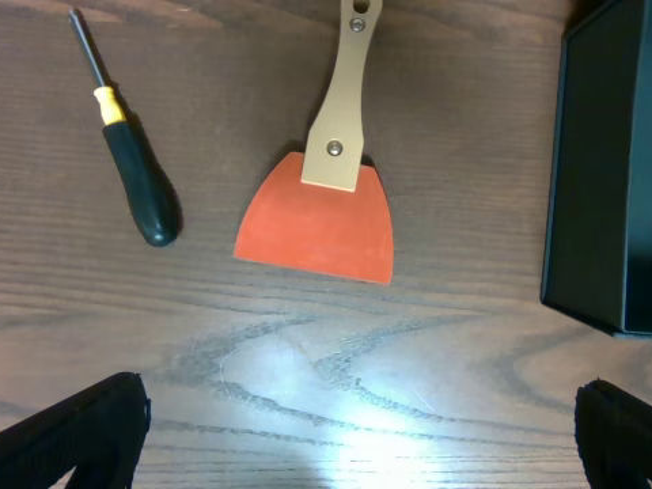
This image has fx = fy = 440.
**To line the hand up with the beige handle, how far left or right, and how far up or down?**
0.017m to the left, then 0.013m up

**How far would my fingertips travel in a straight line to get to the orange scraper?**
0.183m

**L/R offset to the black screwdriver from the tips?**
0.123m to the left

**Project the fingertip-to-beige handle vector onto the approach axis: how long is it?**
0.197m

